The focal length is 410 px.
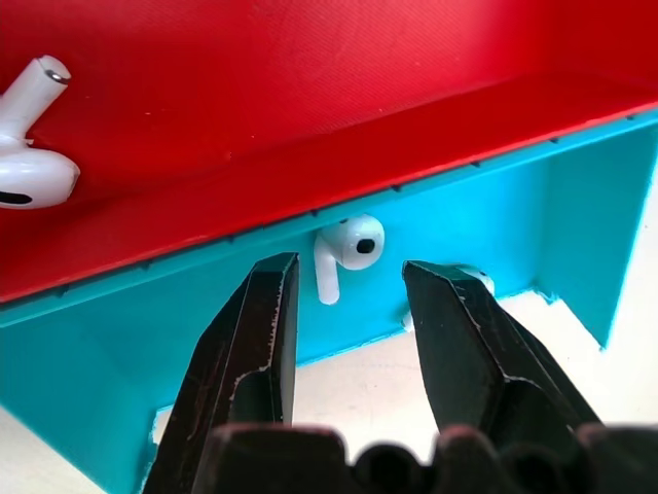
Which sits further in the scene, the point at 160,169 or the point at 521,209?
the point at 521,209

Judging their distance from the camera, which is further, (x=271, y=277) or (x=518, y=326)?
(x=271, y=277)

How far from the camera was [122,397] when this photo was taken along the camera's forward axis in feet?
0.419

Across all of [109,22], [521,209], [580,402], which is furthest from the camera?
[521,209]

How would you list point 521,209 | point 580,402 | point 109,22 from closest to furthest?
point 580,402
point 109,22
point 521,209

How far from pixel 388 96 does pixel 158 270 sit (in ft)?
0.228

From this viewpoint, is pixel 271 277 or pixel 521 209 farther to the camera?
pixel 521 209

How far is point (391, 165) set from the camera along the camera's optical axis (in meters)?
0.086

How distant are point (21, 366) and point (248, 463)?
7.2 cm

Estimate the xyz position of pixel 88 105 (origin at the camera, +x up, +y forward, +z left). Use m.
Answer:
(0.032, 0.091, 0.053)

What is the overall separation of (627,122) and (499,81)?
0.037 metres

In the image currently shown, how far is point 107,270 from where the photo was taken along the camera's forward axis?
0.077 meters

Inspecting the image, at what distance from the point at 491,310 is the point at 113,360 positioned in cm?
11.3

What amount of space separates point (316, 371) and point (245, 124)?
9.1 centimetres

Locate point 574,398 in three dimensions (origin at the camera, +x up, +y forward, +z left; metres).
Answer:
(-0.024, 0.062, -0.039)

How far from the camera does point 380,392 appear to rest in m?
0.164

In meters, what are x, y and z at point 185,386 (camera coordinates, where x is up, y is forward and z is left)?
(-0.022, 0.063, 0.022)

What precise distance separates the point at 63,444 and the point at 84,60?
3.61 inches

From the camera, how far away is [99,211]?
99 mm

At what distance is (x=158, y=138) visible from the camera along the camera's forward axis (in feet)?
0.322

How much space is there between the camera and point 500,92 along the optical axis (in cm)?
10.5

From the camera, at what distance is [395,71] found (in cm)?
10.1

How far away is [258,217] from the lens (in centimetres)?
7.8
